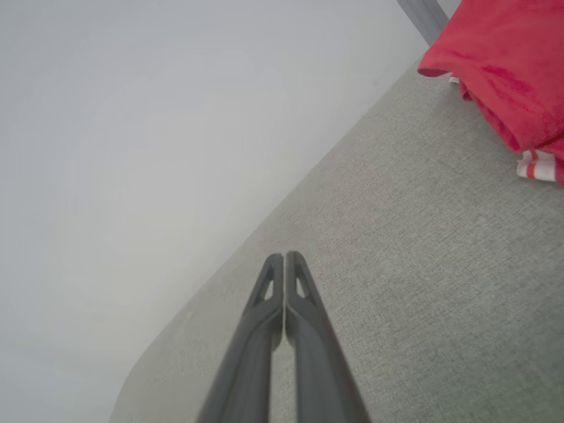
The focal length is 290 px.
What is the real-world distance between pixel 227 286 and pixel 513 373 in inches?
13.50

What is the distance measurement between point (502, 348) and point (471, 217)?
0.252 ft

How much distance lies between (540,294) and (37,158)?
625 millimetres

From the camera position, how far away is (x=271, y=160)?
1.773 feet

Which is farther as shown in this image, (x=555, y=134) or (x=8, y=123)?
(x=8, y=123)

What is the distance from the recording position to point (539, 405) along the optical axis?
116 mm

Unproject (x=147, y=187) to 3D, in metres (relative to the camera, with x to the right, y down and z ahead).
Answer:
(-0.241, -0.043, 0.516)

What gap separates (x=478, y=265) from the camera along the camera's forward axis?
161 millimetres

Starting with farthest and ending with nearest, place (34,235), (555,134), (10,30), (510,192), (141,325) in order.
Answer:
(141,325), (34,235), (10,30), (510,192), (555,134)

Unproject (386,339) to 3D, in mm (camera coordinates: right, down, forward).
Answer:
(66, 80, 180)

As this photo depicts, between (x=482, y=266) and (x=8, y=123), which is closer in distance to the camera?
(x=482, y=266)

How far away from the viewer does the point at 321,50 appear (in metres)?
0.474

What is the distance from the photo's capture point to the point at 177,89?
45.0 cm

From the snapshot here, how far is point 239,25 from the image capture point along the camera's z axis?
1.409 feet

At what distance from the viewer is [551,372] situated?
4.63 inches

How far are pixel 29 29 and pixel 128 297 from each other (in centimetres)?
50.5

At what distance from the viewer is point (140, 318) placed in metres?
0.655
